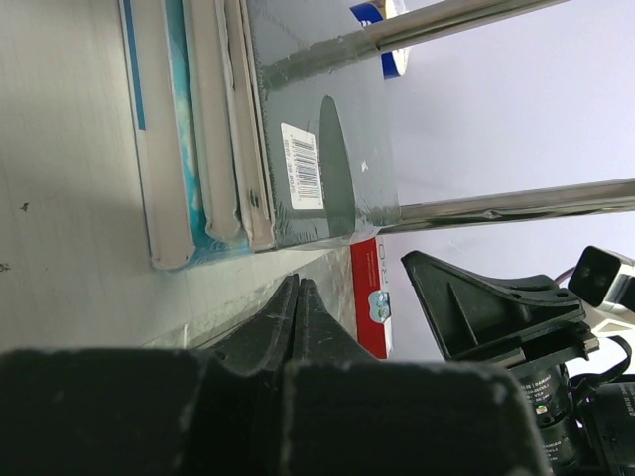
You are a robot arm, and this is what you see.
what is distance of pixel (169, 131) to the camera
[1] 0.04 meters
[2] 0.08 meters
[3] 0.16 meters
3
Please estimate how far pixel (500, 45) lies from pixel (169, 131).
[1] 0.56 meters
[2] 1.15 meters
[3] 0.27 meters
1
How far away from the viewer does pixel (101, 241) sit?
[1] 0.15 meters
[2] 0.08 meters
1
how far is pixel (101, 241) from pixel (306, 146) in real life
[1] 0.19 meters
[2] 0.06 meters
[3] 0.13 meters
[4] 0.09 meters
4
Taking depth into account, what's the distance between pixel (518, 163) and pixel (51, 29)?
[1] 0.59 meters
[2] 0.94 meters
1
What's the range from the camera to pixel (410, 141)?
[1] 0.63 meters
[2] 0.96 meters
1
